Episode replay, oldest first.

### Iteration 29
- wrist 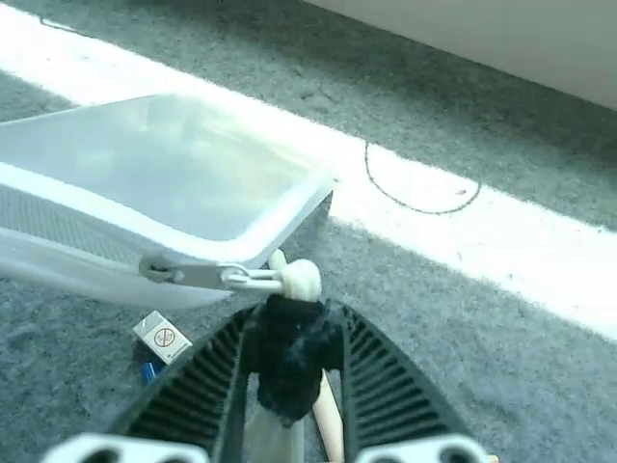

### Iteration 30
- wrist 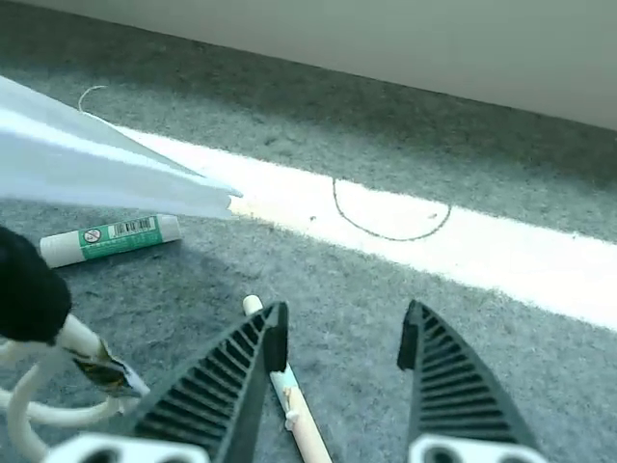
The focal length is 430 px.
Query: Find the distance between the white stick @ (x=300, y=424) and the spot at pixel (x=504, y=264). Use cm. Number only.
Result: 17.8
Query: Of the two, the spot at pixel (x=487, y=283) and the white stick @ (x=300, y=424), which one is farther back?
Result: spot at pixel (x=487, y=283)
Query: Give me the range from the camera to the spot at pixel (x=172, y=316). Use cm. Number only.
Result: 25.9
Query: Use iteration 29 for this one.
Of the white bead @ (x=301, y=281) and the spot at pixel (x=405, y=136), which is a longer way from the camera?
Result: spot at pixel (x=405, y=136)
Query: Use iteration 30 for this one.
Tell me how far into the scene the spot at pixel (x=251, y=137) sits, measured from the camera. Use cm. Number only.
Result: 37.5
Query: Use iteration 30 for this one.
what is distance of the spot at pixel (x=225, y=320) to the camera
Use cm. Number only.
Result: 25.9
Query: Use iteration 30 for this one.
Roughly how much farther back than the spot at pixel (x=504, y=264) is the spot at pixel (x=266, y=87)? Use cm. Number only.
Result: 12.1
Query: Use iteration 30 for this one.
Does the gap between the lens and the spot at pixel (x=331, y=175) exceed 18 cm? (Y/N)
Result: Y
